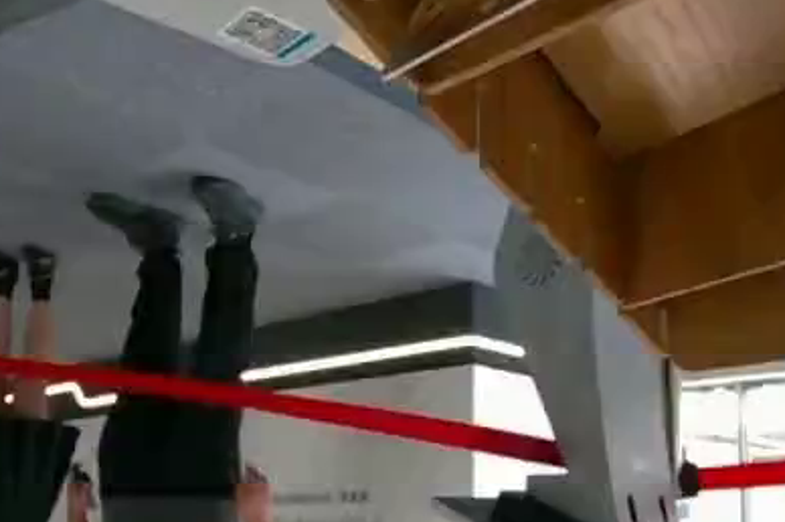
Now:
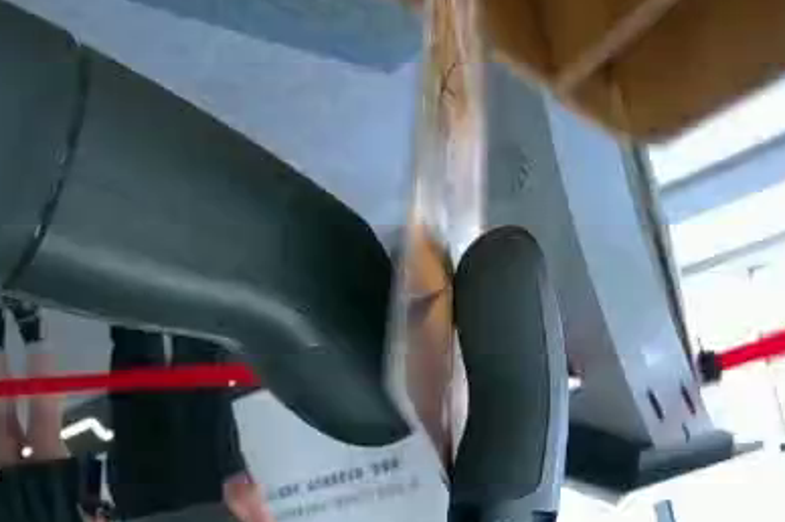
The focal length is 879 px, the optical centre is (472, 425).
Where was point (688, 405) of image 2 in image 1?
[663, 516]
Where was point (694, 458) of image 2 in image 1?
out of view
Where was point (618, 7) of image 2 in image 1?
[699, 281]
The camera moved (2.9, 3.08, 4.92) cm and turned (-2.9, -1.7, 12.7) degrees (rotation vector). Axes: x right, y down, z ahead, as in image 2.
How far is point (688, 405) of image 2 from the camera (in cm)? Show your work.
Same point in image 1: (663, 516)
Lens distortion: small
Without the rotation = (663, 516) rotated by (2.9, 1.7, -12.7) degrees = (700, 425)
Parallax in y = 425 - 405 = 20 px
Pixels from centre = 425 - 425 = 0 px
Depth = (focal length × move down - pixels from centre × move ahead) / parallax = (879 × 3.08 - 0 × 4.92) / 20 = (2707.32 - 0) / 20 = 2707.32 / 20 = 135.4 cm
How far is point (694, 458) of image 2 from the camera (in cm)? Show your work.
Same point in image 1: out of view, so can't triangulate
Depth ≈ 130.0 cm
